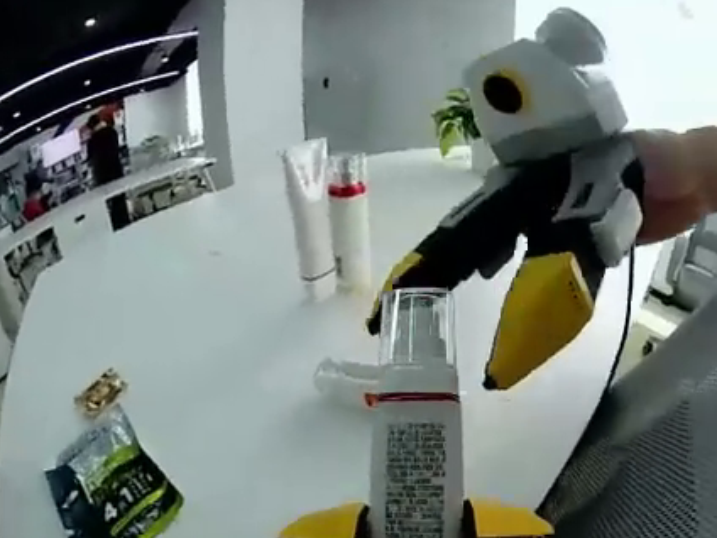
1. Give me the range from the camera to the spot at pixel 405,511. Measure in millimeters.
83
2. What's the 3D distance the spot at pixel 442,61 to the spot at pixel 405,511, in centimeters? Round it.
302
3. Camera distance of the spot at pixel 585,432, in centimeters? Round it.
22
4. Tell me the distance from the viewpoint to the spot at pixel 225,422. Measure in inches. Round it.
10
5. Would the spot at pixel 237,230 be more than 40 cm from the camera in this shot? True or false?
true
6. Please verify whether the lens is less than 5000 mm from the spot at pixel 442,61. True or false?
true
